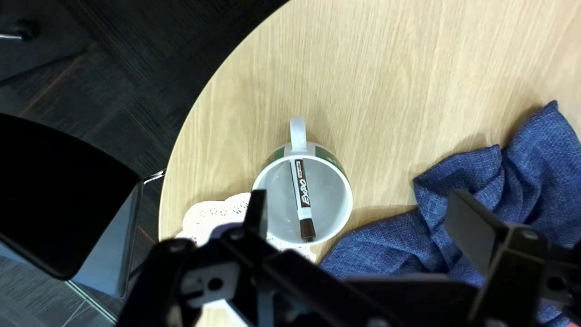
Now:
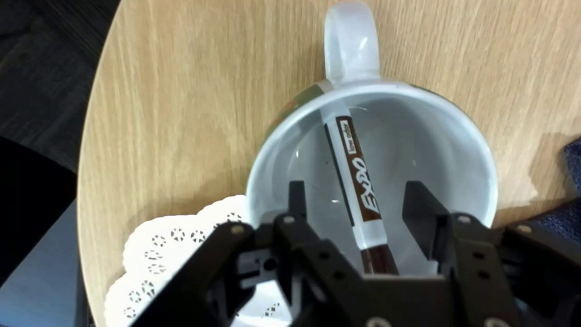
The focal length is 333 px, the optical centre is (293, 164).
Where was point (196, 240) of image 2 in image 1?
[222, 214]
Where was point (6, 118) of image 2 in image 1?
[60, 118]
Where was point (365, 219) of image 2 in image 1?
[302, 206]
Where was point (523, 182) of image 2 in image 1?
[394, 195]
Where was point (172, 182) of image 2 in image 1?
[212, 183]
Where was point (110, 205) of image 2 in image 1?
[178, 193]
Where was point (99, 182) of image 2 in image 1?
[174, 181]
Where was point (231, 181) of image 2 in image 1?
[243, 184]
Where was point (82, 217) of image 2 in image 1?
[163, 199]
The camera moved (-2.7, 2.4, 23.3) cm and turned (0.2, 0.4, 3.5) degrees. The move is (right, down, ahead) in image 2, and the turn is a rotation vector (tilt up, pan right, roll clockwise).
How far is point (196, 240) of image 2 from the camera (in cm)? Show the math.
In image 1: (222, 214)
Lens distortion: small
Corrected for the turn = (222, 214) rotated by (-0.2, -0.4, -3.5) degrees = (223, 220)
Parallax in x = 223 - 196 = 27 px
Pixels from centre = 223 - 293 = -70 px
Depth = (focal length · move right - pixels from centre · move ahead) / parallax = (333 · (-2.7) - (-70) · 23.3) / 27 = (-899.1 - (-1631)) / 27 = 731.9 / 27 = 27.1 cm
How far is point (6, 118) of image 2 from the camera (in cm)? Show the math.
In image 1: (60, 118)
Lens distortion: small
Corrected for the turn = (60, 118) rotated by (-0.2, -0.4, -3.5) degrees = (54, 133)
Parallax in x = 54 - 6 = 48 px
Pixels from centre = 54 - 293 = -239 px
Depth = (focal length · move right - pixels from centre · move ahead) / parallax = (333 · (-2.7) - (-239) · 23.3) / 48 = (-899.1 - (-5568.7)) / 48 = 4669.6 / 48 = 97.3 cm
